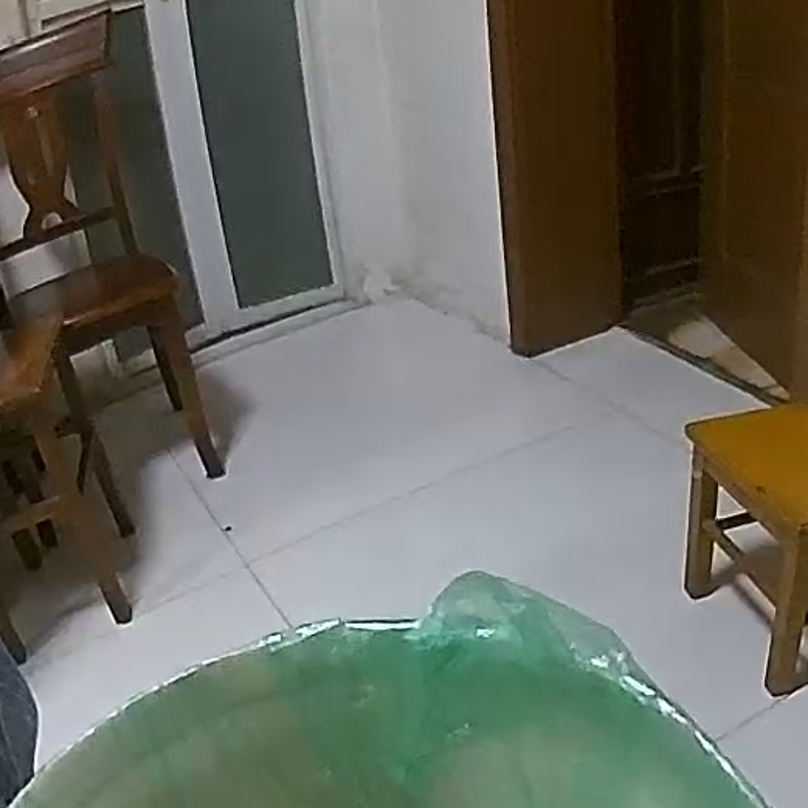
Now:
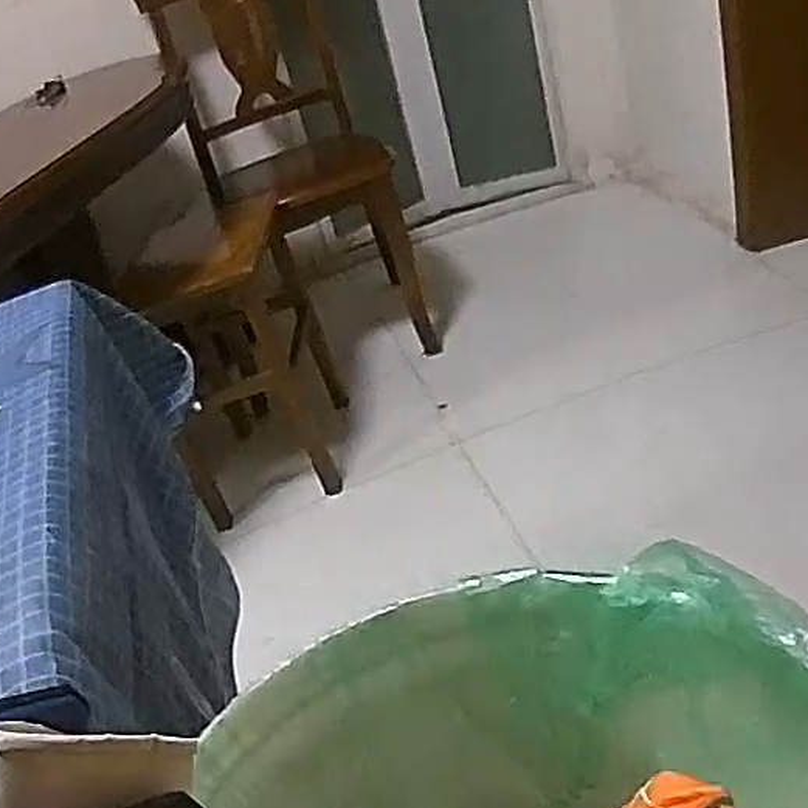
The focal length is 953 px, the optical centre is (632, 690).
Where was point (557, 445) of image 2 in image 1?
[343, 561]
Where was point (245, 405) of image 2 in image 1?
[34, 534]
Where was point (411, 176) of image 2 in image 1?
[192, 298]
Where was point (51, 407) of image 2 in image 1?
out of view
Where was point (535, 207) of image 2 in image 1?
[314, 325]
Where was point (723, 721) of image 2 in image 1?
[543, 771]
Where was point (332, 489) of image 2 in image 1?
[123, 617]
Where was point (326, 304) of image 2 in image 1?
[110, 431]
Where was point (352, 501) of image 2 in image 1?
[145, 627]
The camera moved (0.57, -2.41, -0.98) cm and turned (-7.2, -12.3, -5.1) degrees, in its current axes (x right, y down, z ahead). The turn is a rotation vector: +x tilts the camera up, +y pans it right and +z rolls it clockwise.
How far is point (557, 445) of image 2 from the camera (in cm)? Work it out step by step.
In image 1: (343, 561)
Lens distortion: too large to triangulate
Estimated depth: about 151.5 cm
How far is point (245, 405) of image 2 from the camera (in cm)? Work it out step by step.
In image 1: (34, 534)
Lens distortion: too large to triangulate
Estimated depth: about 167.6 cm
